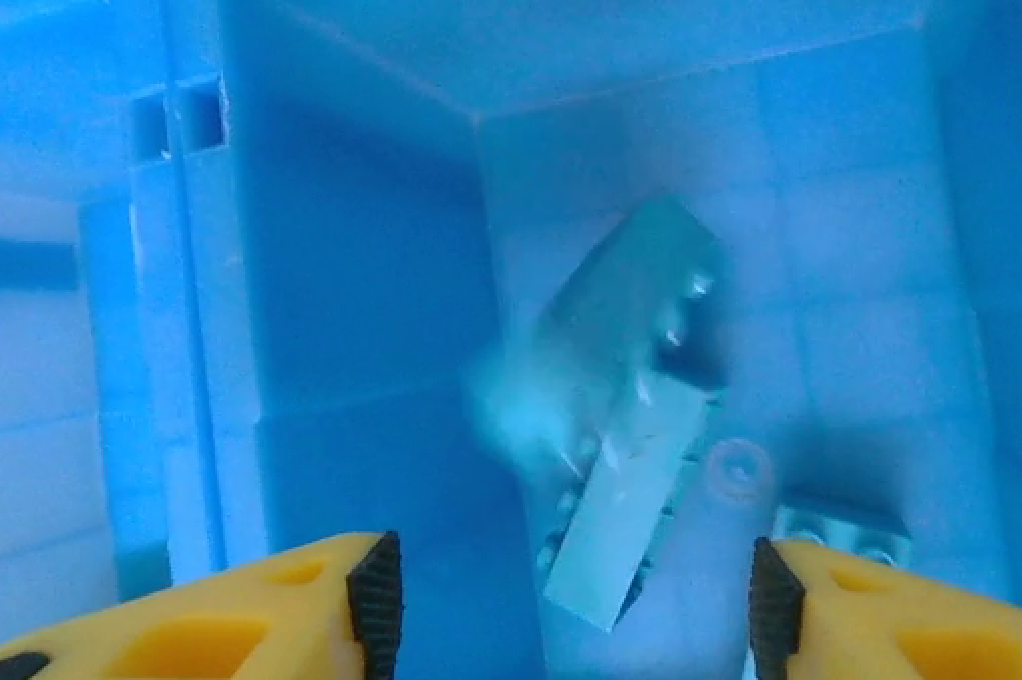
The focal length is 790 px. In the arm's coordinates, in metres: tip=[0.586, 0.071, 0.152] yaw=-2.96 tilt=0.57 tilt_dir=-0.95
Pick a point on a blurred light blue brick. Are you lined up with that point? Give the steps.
Blurred light blue brick: pixel (620, 391)
Spot straight below the gripper: (681, 451)
Gap right in the picture ≈ -0.014 m
Gap up in the picture ≈ 0.014 m
Picture right, in the arm's axes = (cos(yaw), sin(yaw)) = (cos(-2.96), sin(-2.96)) = (-0.984, -0.181)
Picture up, in the arm's axes = (-sin(yaw), cos(yaw)) = (0.181, -0.984)
Move = gap right × picture right + gap up × picture up = -0.014 × (-0.984, -0.181) + 0.014 × (0.181, -0.984) = (0.016, -0.011) m
New position = tip + move = (0.586, 0.071) + (0.016, -0.011) = (0.602, 0.060) m
Length of the move = √(0.016² + (-0.011)²) = 0.019 m
Lined up (within 0.02 m)? 0.019 < 0.02, so yes
